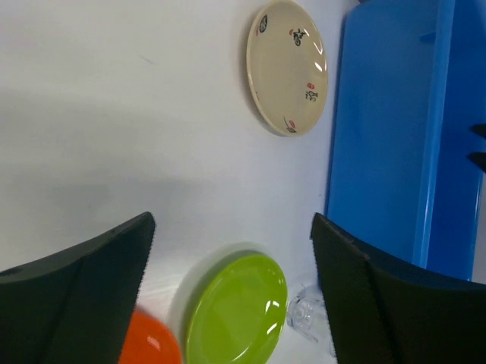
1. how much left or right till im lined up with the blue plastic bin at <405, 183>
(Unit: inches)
The lateral shift required before the jaws line up with the blue plastic bin is 7.7 in right.
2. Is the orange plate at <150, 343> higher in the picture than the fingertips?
No.
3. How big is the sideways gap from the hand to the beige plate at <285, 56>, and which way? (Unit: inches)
The left/right gap between the gripper fingers and the beige plate at <285, 56> measures 2.2 in right.
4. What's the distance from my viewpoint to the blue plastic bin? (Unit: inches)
In this image, the depth of the blue plastic bin is roughly 13.7 in.
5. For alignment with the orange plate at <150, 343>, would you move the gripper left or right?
The lateral correction needed for the orange plate at <150, 343> is to the left.
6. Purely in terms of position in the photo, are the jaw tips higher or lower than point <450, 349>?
In the photo, the jaw tips appear higher than point <450, 349>.
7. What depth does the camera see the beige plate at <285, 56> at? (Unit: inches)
From the lens, the beige plate at <285, 56> is about 13.9 in away.
